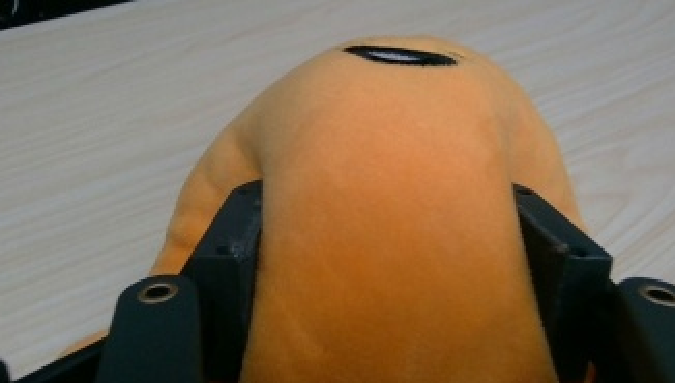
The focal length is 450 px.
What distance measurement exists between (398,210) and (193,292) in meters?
0.036

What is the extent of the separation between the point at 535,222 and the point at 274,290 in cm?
5.0

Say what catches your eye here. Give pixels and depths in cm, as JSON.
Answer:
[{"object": "plush toy", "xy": [388, 245], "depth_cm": 7.7}]

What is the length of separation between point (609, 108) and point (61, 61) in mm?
369

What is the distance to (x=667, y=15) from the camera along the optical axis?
1.100 ft

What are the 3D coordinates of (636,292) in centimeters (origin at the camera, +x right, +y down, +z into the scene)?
(4.5, 1.5, 6.7)

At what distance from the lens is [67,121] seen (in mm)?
270

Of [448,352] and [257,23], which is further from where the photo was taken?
[257,23]

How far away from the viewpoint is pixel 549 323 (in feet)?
0.252

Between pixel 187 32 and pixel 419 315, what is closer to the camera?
pixel 419 315

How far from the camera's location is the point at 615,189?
214 millimetres

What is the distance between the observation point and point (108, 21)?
367 millimetres

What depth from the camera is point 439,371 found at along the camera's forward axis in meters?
0.073

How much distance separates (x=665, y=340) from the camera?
5.7 centimetres

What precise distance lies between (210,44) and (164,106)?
8.0 centimetres

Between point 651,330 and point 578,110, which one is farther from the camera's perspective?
point 578,110

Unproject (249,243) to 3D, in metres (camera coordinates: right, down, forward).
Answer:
(-0.015, 0.009, 0.078)

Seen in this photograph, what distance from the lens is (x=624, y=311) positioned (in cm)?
6.4
